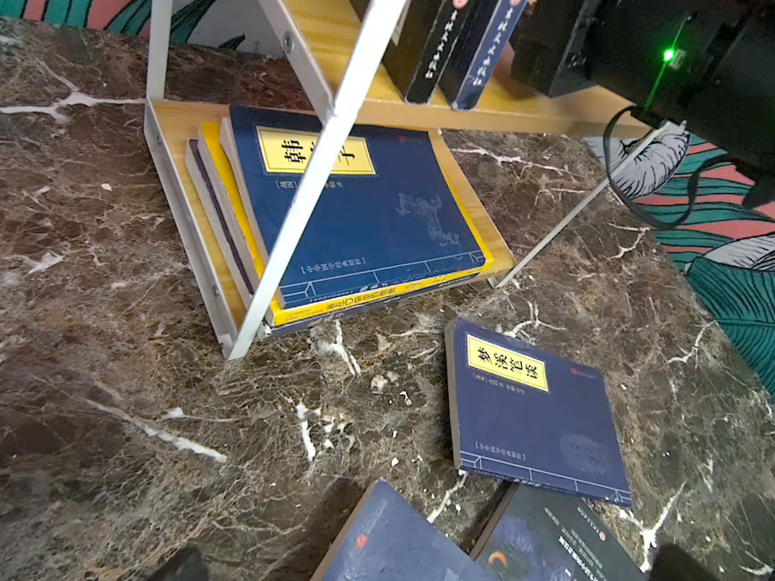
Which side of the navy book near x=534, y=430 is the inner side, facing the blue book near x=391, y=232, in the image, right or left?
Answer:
left
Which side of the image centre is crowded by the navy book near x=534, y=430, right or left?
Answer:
right
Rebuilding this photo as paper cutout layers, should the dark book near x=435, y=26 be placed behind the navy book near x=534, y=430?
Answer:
no
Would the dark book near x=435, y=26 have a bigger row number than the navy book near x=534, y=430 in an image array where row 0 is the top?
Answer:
no
